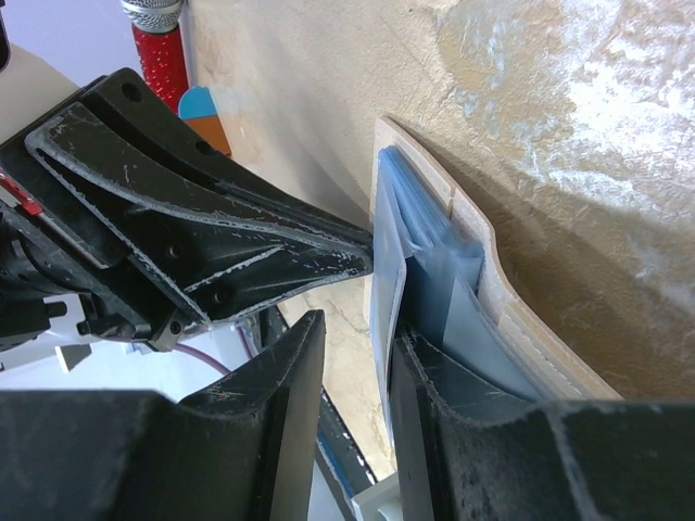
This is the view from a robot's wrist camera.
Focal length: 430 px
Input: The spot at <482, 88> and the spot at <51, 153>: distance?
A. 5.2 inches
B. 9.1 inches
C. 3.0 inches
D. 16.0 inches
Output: A
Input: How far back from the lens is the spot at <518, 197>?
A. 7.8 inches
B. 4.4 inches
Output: B
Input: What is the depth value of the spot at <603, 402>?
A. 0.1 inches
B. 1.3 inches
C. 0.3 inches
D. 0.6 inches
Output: B
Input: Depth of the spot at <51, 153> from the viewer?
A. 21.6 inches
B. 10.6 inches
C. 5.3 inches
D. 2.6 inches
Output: C
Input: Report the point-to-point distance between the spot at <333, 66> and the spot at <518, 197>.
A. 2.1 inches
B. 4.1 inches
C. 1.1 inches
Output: B
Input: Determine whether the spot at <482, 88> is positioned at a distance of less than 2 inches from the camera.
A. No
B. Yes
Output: A
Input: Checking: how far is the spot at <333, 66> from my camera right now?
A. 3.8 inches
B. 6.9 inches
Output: B
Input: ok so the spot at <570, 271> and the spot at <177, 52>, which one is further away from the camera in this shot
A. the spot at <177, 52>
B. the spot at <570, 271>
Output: A
